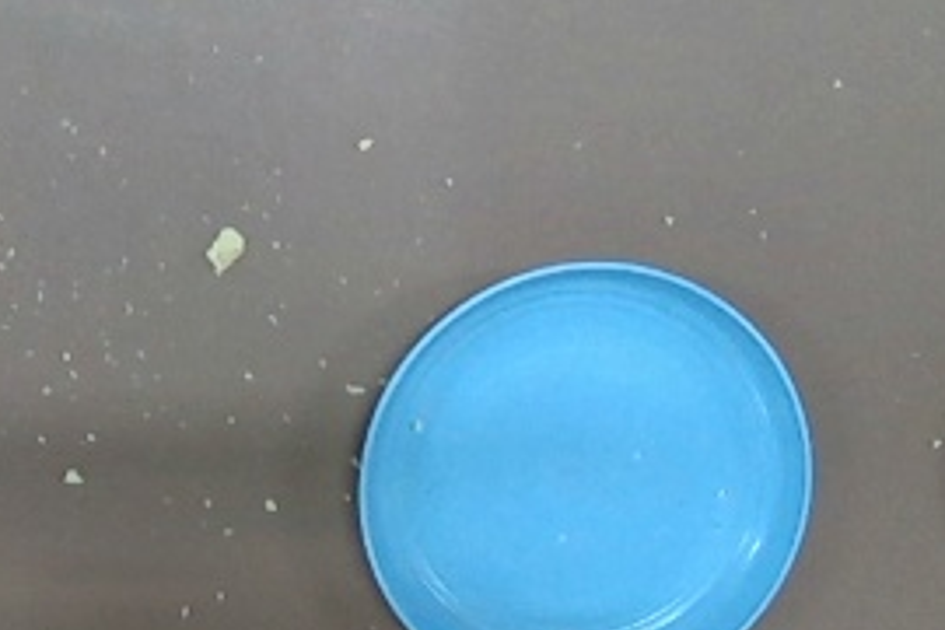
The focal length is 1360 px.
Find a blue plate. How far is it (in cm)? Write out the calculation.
Pixel: (586, 495)
Edges: (362, 483), (810, 483)
Size in pixels = 810 − 362 = 448 px
Actual size ≈ 19.8 cm
Depth = focal length × actual size / size in pixels = 1360 × 19.8 / 448 = 60.1 cm
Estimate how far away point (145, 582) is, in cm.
61.8
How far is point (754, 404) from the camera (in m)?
0.596
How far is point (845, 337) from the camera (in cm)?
60.4
